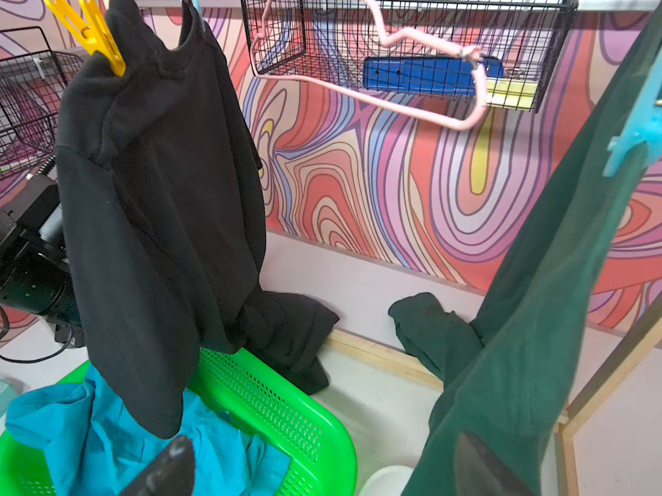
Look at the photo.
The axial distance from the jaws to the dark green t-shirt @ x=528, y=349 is 2.0 inches.
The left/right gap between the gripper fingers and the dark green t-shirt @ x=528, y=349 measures 3.4 inches to the right.
